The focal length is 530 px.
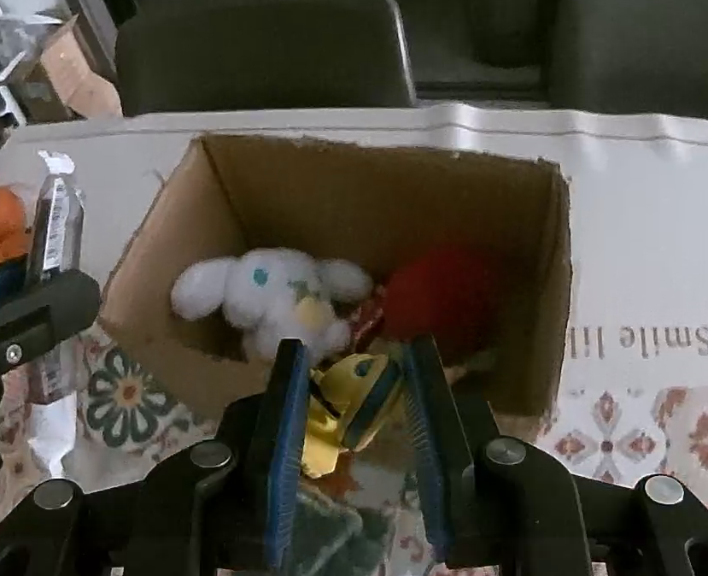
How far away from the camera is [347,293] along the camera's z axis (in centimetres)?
39.3

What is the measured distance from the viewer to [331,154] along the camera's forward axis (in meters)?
0.308

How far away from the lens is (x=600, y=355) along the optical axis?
363 millimetres

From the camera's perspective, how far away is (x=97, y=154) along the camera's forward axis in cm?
58.9

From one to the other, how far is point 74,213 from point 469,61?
1.770 metres

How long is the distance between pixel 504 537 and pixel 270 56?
563 millimetres

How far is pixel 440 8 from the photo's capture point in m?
1.878

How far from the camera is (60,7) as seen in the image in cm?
135.9

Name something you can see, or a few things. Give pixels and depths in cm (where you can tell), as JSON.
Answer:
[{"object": "white plush bunny", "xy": [274, 283], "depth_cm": 34.9}, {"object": "dark green cloth", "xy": [325, 548], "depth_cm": 29.2}, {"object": "red plush", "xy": [445, 287], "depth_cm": 33.3}, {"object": "small yellow toy", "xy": [347, 394], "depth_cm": 12.4}, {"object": "open cardboard box", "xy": [543, 279]}]

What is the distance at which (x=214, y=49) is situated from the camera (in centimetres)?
54.5

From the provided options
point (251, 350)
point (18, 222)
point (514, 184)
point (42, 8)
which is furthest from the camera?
point (42, 8)

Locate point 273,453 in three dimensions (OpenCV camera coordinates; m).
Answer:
(-0.013, 0.027, 0.081)

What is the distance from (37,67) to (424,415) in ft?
5.830

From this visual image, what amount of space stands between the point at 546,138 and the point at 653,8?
20.8 cm

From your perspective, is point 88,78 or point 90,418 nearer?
point 90,418

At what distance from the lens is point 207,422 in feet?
1.274

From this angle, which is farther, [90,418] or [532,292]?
[90,418]

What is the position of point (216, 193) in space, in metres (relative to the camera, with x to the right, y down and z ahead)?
(-0.098, -0.066, 0.362)
